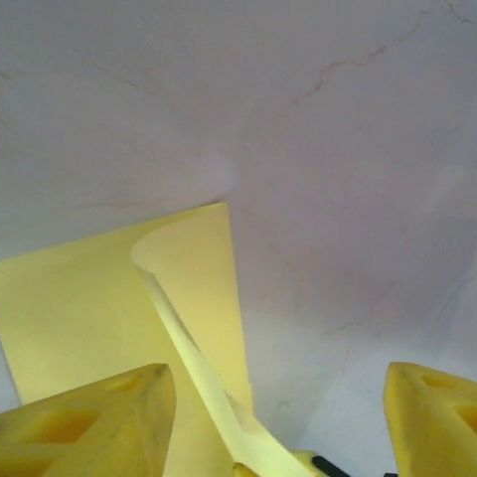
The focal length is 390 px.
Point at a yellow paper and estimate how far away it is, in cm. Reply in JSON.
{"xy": [77, 318], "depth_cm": 14.6}
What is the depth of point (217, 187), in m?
0.18
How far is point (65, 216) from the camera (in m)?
0.14
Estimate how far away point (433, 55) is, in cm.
28.3
